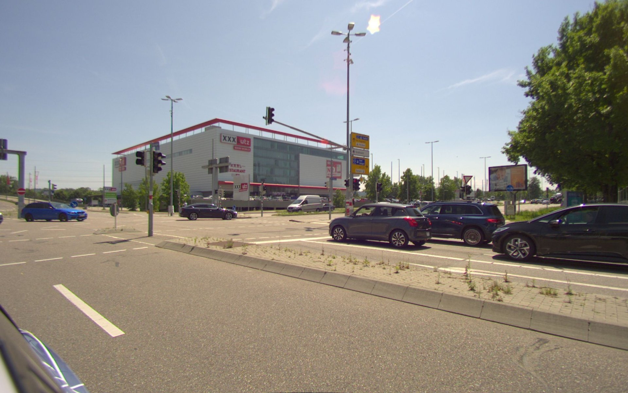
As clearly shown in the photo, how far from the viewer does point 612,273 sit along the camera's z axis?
699 centimetres

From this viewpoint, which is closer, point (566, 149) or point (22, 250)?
point (22, 250)

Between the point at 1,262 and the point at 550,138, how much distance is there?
2652 cm

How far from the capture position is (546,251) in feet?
26.9

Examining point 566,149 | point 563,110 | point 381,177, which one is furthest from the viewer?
point 381,177

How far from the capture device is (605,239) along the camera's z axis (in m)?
7.47

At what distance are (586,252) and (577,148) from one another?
61.3ft

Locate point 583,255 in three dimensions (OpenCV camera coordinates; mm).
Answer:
(6516, 1382, 7742)

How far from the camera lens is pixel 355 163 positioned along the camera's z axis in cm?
2277

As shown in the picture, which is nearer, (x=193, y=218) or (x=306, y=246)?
(x=306, y=246)

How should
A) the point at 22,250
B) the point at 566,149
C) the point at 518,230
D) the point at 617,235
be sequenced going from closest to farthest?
the point at 617,235 → the point at 518,230 → the point at 22,250 → the point at 566,149

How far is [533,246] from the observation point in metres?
8.40

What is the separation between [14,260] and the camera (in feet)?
25.4

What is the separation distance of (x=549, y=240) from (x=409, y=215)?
12.3 ft

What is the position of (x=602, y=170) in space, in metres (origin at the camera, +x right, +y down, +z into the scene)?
(19.90, -1.63, 22.11)

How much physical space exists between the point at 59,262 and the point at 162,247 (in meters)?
2.48

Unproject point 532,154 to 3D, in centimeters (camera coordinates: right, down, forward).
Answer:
(1637, -290, 2388)

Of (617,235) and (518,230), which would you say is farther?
(518,230)

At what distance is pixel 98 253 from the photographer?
8753mm

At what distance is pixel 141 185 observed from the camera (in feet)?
233

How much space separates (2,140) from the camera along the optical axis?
28597mm

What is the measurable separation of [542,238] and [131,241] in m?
12.3

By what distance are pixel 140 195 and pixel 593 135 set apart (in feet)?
237
